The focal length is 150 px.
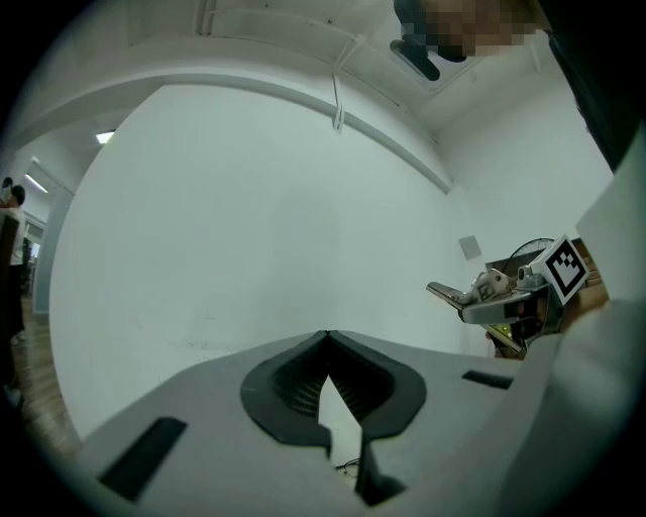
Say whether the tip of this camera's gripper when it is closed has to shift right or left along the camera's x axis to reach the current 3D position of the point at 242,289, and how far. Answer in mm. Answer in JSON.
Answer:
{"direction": "left", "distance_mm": 209}

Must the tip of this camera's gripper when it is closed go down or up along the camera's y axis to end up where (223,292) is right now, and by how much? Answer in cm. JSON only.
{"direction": "down", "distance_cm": 3.2}

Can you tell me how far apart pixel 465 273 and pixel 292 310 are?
1.411 m

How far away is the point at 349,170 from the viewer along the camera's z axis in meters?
0.611

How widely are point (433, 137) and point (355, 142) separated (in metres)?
1.596

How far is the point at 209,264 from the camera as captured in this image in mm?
325

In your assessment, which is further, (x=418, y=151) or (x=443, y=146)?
(x=443, y=146)

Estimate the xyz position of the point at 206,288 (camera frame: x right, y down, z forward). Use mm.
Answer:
(-282, 75, 310)

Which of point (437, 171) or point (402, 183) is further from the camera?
point (437, 171)

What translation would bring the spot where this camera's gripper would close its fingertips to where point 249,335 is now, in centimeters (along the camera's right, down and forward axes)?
(-18.9, 13.9, 21.7)

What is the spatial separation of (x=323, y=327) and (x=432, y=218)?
3.175 feet

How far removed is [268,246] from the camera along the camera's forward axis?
0.400 metres

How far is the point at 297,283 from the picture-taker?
0.411m

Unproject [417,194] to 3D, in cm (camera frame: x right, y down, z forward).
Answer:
(59.8, -40.2, 84.5)

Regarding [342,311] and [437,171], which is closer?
[342,311]

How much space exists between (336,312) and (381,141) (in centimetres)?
102.5

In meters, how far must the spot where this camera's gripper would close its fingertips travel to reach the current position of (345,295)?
0.368

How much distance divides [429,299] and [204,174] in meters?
1.055

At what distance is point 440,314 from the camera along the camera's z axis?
0.697 meters

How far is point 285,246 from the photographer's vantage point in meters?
0.420

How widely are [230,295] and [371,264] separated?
1.510ft

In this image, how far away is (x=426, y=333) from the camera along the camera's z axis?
611 mm

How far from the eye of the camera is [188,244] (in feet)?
1.013

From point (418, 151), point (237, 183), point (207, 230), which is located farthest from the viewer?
point (418, 151)

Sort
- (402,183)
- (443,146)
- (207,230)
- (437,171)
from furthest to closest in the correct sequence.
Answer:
(443,146) > (437,171) > (402,183) > (207,230)

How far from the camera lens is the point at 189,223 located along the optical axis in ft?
1.042

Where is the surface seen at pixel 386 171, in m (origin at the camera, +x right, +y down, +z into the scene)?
(0.343, -0.475, 0.740)
